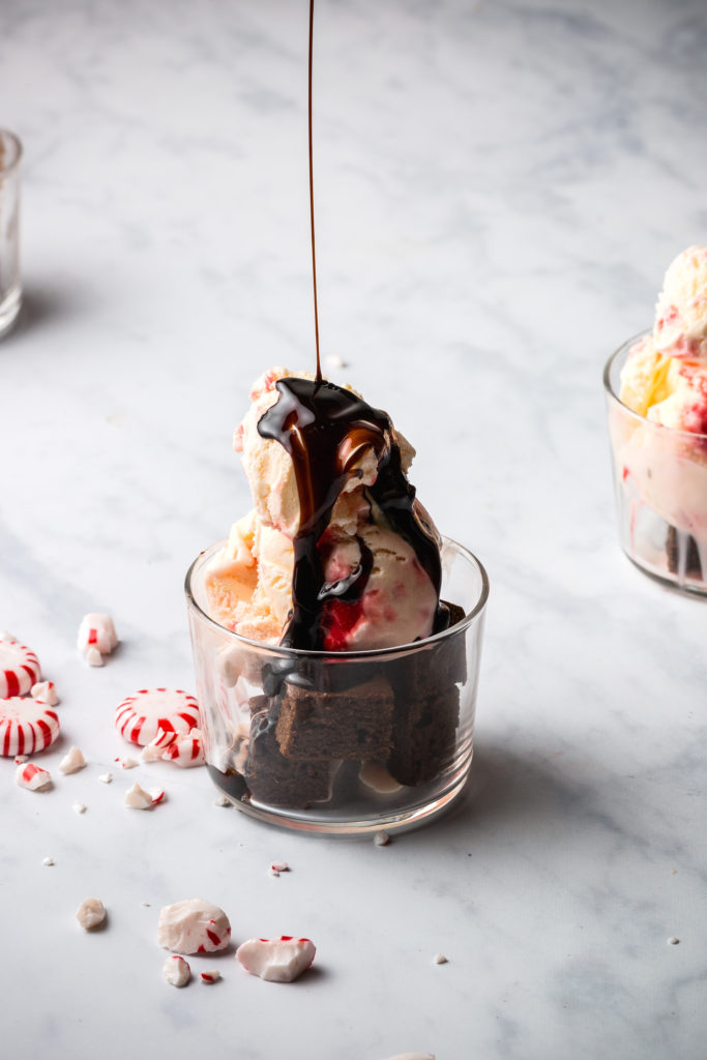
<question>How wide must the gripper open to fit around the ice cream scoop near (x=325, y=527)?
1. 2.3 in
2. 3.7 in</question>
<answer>1</answer>
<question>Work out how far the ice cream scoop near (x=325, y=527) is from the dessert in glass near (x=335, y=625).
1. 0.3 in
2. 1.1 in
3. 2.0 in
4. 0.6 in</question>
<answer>2</answer>
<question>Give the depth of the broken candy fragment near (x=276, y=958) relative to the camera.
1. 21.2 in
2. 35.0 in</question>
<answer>1</answer>
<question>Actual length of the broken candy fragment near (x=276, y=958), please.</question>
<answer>0.8 in</answer>
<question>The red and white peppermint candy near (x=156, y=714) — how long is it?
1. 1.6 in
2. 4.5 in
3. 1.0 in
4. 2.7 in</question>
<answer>3</answer>
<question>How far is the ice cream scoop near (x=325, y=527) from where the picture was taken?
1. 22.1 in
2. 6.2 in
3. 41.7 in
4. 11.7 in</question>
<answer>1</answer>
